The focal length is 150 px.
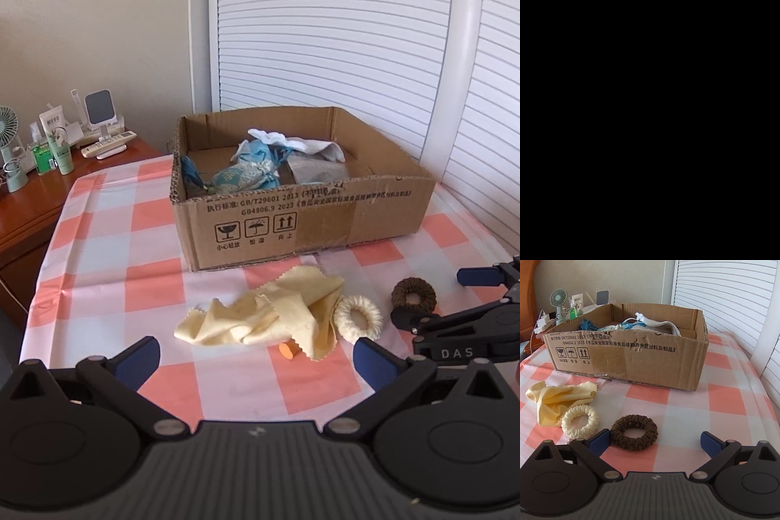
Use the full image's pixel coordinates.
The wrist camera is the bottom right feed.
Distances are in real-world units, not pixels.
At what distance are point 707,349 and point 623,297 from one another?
787 millimetres

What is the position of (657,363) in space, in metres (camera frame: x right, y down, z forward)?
(0.009, -0.033, 0.182)

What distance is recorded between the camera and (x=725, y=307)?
409 millimetres

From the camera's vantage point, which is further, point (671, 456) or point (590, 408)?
point (590, 408)

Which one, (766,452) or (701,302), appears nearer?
(766,452)

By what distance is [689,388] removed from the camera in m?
0.195

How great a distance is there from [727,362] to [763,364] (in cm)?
10.2

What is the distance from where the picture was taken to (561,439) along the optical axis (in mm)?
144

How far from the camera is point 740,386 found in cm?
21.8

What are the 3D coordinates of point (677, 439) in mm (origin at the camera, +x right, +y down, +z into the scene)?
(29, 53, 151)

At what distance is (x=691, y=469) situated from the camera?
125mm

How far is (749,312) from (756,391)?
0.266 m

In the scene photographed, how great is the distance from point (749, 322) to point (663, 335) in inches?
13.52

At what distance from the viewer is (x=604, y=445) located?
0.119 meters

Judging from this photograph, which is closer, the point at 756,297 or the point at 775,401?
the point at 775,401

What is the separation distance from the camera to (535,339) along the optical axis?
0.546 metres

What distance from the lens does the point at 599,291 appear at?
592 millimetres

